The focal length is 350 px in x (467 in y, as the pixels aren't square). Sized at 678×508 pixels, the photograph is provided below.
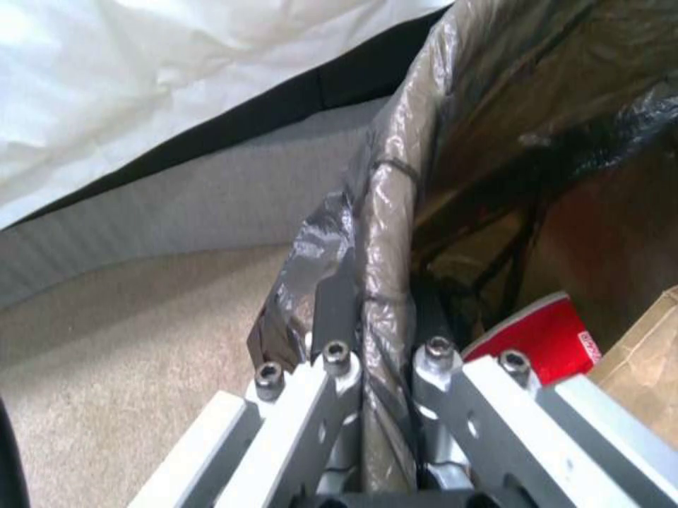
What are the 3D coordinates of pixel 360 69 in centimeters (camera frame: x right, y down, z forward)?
(2.8, -17.9, 44.5)

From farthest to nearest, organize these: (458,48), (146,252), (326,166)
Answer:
(146,252) > (326,166) > (458,48)

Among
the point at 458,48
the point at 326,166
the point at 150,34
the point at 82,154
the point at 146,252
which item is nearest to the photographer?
the point at 458,48

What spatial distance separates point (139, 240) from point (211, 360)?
0.708 ft

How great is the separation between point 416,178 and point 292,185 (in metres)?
0.441

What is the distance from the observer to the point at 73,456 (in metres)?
0.508

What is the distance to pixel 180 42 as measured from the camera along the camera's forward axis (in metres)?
0.330

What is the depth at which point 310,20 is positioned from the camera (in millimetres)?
346

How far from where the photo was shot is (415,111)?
11.4cm

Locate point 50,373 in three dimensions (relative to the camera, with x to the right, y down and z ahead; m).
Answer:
(-0.474, 0.146, 0.568)

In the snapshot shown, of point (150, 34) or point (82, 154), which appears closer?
point (150, 34)

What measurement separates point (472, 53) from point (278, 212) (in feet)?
1.555

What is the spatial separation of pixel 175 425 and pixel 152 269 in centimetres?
23.1

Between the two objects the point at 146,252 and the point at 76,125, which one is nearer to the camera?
the point at 76,125

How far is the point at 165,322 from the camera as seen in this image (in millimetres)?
584

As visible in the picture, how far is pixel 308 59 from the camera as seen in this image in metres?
0.379

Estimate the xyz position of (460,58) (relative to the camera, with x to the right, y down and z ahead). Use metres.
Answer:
(0.041, -0.050, 0.116)

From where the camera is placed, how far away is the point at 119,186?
513 millimetres

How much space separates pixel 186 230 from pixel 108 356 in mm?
198

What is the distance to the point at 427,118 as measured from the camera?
0.114 meters

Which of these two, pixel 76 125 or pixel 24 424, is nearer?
pixel 76 125

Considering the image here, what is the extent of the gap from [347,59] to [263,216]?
24.0 centimetres

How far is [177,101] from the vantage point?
376 mm
